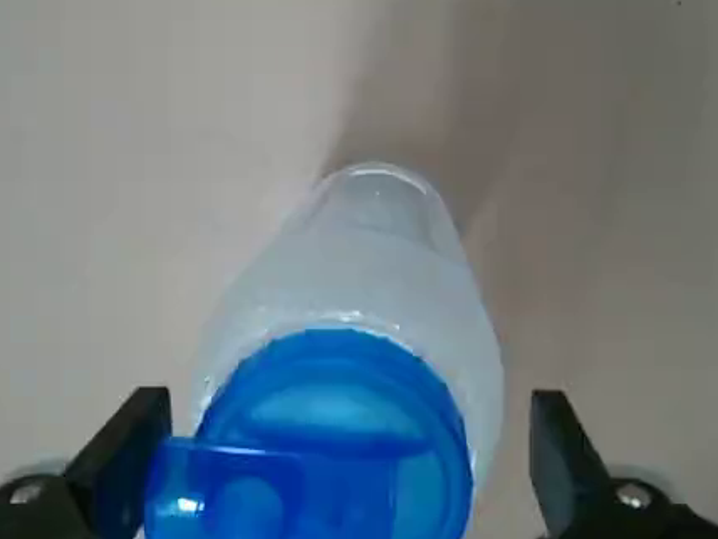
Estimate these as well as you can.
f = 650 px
### How close are the fingertips to the blue cap, distance-wise, in m?
About 0.029 meters.

